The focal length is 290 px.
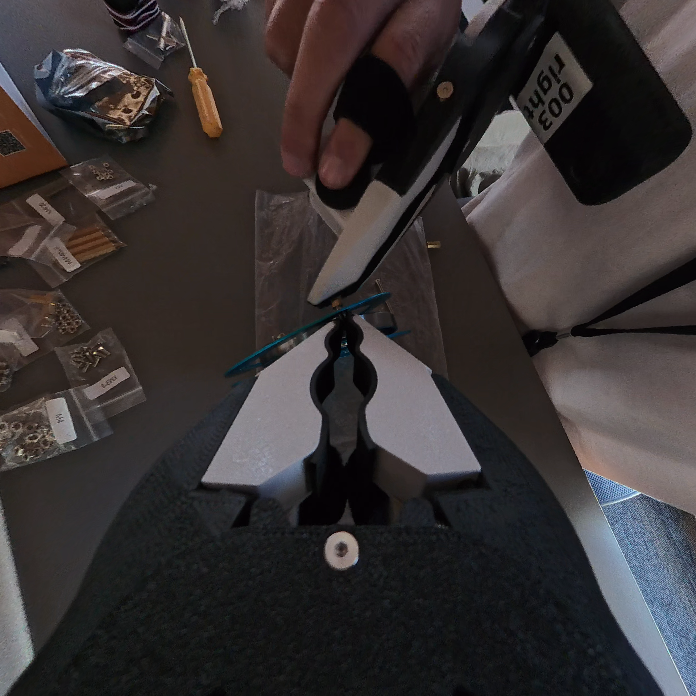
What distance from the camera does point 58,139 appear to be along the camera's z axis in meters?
0.252

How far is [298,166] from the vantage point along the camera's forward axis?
135 mm

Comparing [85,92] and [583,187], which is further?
[85,92]

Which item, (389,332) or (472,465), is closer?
(472,465)

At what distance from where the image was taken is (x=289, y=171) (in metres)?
0.139

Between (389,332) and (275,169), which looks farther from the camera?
(275,169)

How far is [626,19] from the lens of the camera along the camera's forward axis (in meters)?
0.188

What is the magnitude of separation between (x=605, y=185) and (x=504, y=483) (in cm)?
16.8

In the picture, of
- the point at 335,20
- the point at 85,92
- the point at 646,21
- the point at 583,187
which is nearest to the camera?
the point at 335,20

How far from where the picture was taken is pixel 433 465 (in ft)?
0.222

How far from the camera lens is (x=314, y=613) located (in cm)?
4.3

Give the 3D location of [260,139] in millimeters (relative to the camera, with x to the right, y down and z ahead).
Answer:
(-89, -212, 297)

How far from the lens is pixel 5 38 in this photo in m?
0.263

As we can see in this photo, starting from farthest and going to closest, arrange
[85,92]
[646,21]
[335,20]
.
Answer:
[85,92] → [646,21] → [335,20]

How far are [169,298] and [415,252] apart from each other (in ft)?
0.773

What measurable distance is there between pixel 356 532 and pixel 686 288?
0.286 m

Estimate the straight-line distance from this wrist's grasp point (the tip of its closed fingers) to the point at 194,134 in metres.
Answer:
0.274

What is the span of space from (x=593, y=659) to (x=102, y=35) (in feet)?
1.655

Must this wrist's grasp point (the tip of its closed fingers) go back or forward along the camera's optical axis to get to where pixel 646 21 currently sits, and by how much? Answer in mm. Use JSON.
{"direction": "forward", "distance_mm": 30}

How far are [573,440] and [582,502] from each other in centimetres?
5.9

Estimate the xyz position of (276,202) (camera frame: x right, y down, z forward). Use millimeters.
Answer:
(-69, -142, 284)

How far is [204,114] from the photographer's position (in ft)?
0.895

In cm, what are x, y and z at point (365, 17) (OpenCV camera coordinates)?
(0.6, -11.9, 10.5)

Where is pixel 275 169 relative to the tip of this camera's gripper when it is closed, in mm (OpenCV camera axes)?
(-73, -164, 140)

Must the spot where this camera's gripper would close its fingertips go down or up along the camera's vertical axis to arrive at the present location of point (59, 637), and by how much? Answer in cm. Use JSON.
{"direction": "down", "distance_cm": 5.8}

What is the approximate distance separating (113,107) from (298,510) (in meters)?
0.367

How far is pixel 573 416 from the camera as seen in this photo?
0.292m
